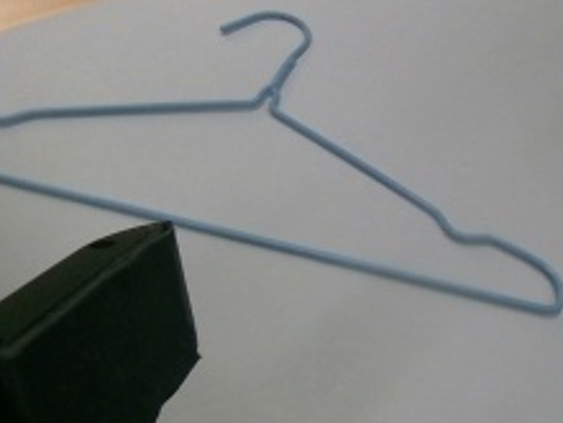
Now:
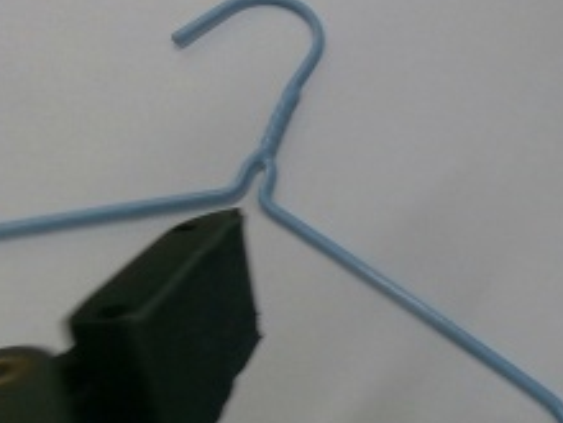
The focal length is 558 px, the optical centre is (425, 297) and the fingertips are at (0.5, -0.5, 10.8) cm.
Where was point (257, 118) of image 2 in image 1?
[269, 70]
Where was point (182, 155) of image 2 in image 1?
[224, 83]
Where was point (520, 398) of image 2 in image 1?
[414, 209]
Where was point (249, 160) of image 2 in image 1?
[264, 88]
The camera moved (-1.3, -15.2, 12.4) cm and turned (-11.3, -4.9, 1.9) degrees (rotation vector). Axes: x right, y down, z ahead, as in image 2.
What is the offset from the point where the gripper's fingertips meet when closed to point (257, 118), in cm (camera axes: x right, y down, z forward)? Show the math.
Match in image 1: (269, 70)
Lens distortion: small
With the camera's turn undone = (269, 70) rotated by (11.3, 4.9, -1.9) degrees = (296, -59)
Parallax in y = -59 − 118 = -177 px
Pixels from centre = -59 − 297 = -356 px
Depth = (focal length × move down − pixels from centre × move ahead) / parallax = (558 × (-15.2) − (-356) × 12.4) / (-177) = (-8481.6 − (-4414.4)) / (-177) = -4067.2 / (-177) = 23.0 cm
Right of the camera = (x − centre x) × depth / focal length = (257 − 425) × 23.0 / 558 = -6.9 cm
Down from the camera = (y − centre y) × depth / focal length = (118 − 297) × 23.0 / 558 = -7.4 cm
Offset = (right, down, depth) − fingertips = (-6.9, -7.4, 23.0) − (0.5, -0.5, 10.8) = (-7.4, -6.9, 12.2) cm
Between the fingers? no
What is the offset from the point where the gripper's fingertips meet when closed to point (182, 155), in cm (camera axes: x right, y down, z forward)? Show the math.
Match in image 1: (224, 83)
Lens distortion: small
With the camera's turn undone = (224, 83) rotated by (11.3, 4.9, -1.9) degrees = (250, -40)
Parallax in y = -40 − 155 = -195 px
Pixels from centre = -40 − 297 = -337 px
Depth = (focal length × move down − pixels from centre × move ahead) / parallax = (558 × (-15.2) − (-337) × 12.4) / (-195) = (-8481.6 − (-4178.8)) / (-195) = -4302.8 / (-195) = 22.1 cm
Right of the camera = (x − centre x) × depth / focal length = (182 − 425) × 22.1 / 558 = -9.6 cm
Down from the camera = (y − centre y) × depth / focal length = (155 − 297) × 22.1 / 558 = -5.6 cm
Offset = (right, down, depth) − fingertips = (-9.6, -5.6, 22.1) − (0.5, -0.5, 10.8) = (-10.1, -5.1, 11.3) cm
Between the fingers? no
